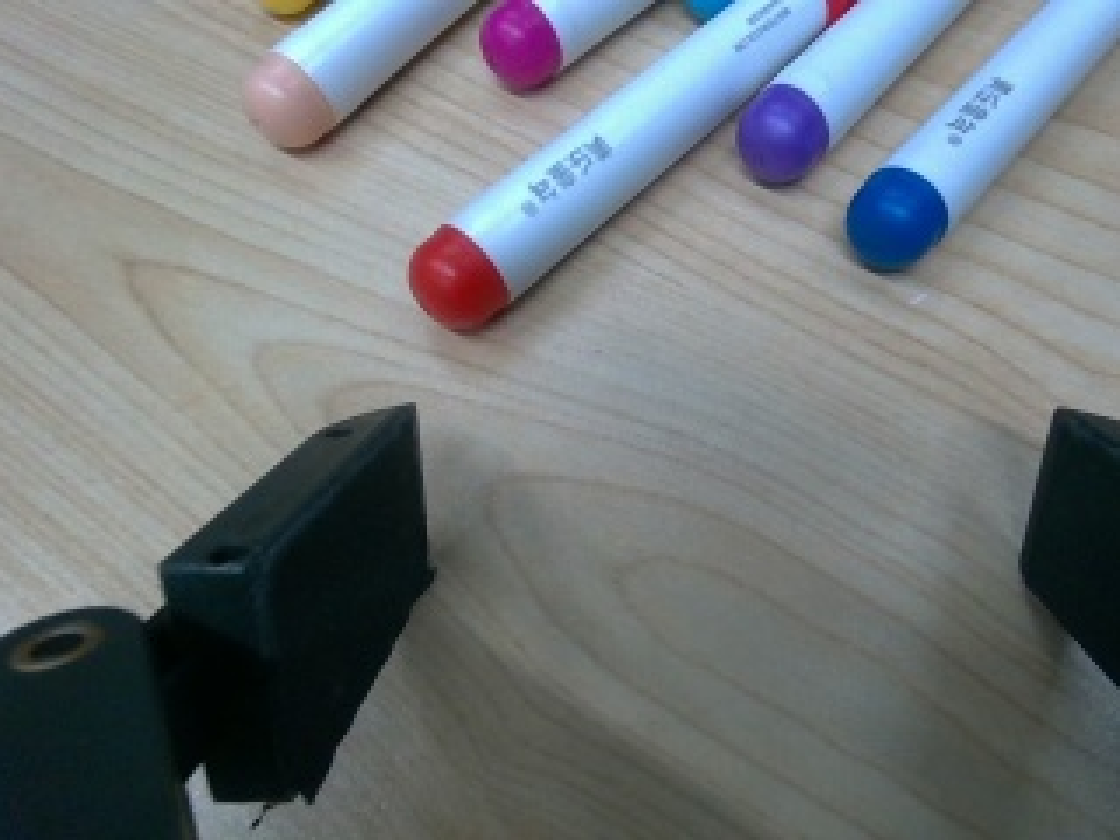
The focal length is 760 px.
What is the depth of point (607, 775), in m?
0.090
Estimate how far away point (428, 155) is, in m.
0.137
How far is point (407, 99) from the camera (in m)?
0.144
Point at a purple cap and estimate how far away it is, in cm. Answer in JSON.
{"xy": [782, 124], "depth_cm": 12.2}
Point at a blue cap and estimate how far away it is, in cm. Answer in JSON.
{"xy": [894, 211], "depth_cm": 11.4}
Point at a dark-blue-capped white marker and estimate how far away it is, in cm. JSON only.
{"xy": [932, 183], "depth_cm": 11.3}
